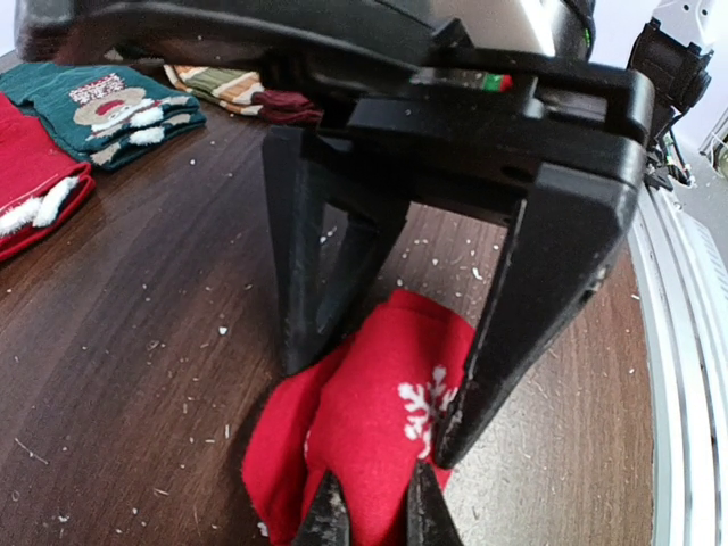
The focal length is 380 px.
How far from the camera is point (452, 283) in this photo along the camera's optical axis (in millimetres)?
172

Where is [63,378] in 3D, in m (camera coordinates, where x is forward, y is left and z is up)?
(0.107, 0.116, -0.035)

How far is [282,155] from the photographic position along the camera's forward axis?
4.05 inches

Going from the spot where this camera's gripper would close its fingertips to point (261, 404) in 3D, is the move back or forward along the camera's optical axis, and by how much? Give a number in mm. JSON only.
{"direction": "forward", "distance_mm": 29}

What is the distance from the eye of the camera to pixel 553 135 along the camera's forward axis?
0.066 m

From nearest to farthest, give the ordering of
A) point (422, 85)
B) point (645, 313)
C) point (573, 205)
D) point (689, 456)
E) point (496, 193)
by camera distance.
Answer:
1. point (573, 205)
2. point (422, 85)
3. point (496, 193)
4. point (689, 456)
5. point (645, 313)

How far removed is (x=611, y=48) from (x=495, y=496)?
27.98 inches

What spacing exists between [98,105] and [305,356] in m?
0.230

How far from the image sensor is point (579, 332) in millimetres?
171

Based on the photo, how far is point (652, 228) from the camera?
0.255 m

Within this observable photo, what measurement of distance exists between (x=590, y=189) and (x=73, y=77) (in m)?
0.331

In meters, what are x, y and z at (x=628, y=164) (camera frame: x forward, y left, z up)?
(0.058, -0.047, 0.022)

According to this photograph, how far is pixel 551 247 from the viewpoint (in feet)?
0.220

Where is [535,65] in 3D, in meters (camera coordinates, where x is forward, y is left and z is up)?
(0.070, -0.035, 0.048)

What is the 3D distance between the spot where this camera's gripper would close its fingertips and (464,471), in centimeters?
4.4

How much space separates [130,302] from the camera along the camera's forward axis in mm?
132

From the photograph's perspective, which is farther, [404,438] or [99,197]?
[99,197]

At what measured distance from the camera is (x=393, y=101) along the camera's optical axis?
0.086 metres

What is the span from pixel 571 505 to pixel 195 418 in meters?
0.143

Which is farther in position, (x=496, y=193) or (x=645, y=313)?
(x=645, y=313)

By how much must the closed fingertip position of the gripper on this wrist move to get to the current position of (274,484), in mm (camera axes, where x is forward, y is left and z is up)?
(1, 29, -3)

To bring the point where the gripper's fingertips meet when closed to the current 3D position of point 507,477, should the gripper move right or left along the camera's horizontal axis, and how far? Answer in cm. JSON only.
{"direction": "right", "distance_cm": 4.8}

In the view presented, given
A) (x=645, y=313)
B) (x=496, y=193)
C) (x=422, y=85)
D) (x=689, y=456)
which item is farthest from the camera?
(x=645, y=313)

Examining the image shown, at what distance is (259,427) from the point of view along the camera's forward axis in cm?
10.5

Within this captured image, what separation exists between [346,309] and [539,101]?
0.091 metres

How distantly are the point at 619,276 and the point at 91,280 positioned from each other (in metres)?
0.284

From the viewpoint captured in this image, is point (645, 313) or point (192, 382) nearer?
point (192, 382)
